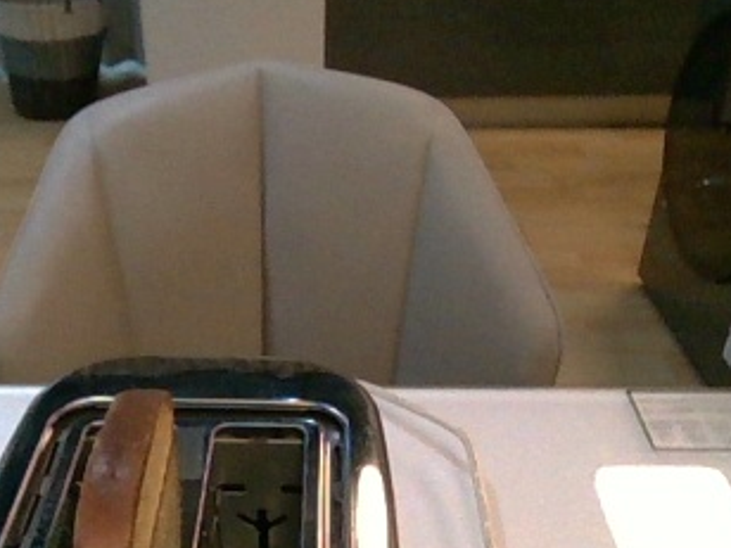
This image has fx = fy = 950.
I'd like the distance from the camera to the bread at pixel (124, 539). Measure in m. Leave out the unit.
0.278
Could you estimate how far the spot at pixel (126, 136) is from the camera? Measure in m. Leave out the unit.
0.841
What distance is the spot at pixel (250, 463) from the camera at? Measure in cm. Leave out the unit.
38.6
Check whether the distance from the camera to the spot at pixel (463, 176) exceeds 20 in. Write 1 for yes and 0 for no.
1
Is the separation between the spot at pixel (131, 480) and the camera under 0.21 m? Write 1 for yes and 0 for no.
0
